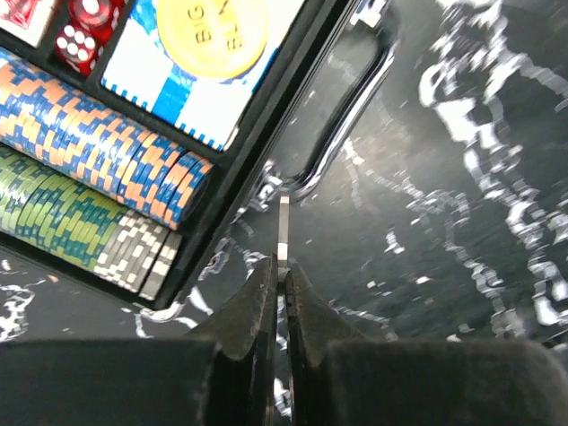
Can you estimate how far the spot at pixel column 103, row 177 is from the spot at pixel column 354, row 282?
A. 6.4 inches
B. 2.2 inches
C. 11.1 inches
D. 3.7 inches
A.
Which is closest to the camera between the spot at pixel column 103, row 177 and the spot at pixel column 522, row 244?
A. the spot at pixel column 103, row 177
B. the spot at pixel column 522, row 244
A.
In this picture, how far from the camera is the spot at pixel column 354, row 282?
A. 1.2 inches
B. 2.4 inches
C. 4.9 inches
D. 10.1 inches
D.
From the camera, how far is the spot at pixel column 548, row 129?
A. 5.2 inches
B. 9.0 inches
B.
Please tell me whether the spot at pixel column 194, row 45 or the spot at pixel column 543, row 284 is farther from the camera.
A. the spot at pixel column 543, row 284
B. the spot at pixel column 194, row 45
A.
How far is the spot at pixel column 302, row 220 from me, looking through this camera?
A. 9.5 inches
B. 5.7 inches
A.
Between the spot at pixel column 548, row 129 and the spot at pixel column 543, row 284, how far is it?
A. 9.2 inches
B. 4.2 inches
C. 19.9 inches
B.
